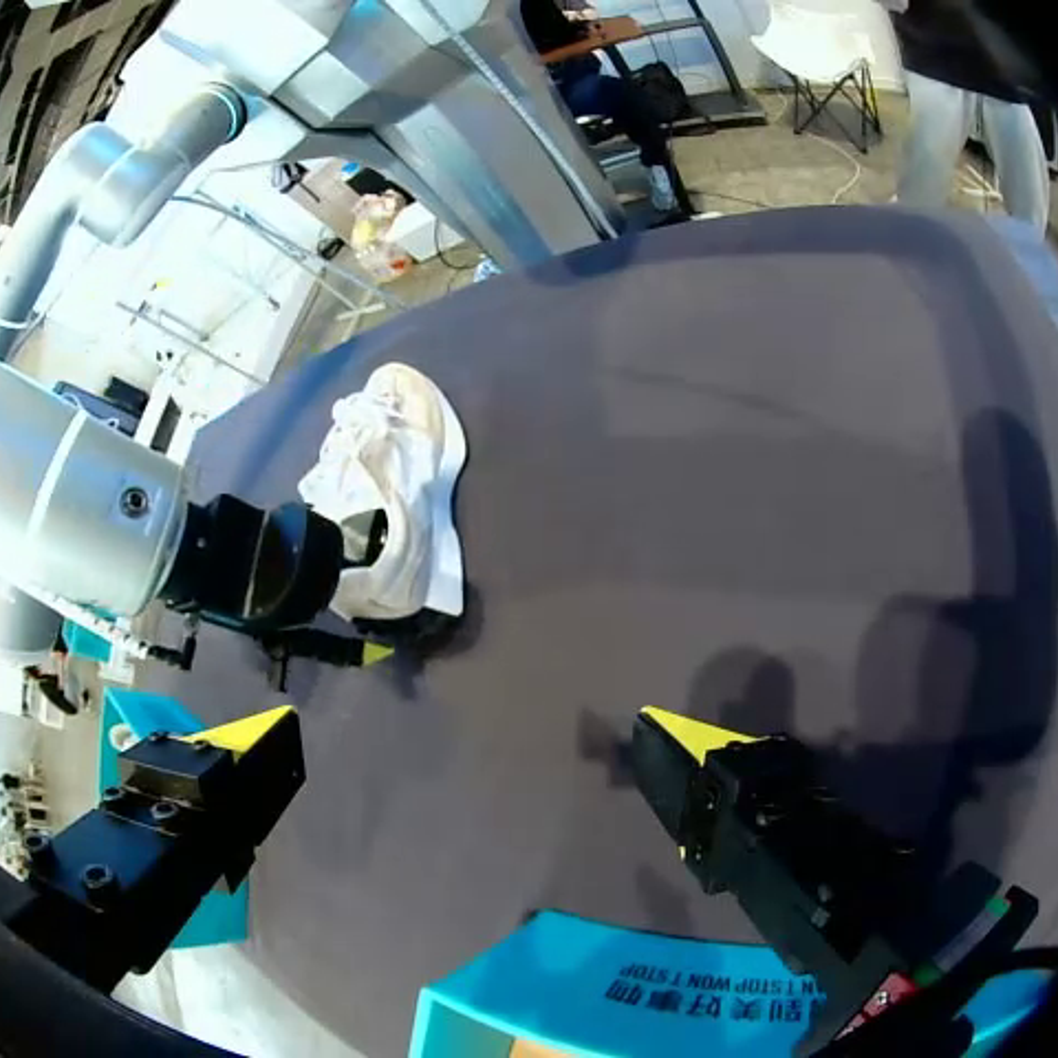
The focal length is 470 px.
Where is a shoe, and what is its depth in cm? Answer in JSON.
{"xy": [393, 452], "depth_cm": 37.9}
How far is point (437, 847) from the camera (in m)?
0.331
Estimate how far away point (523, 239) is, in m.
0.738
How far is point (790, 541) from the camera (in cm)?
25.9
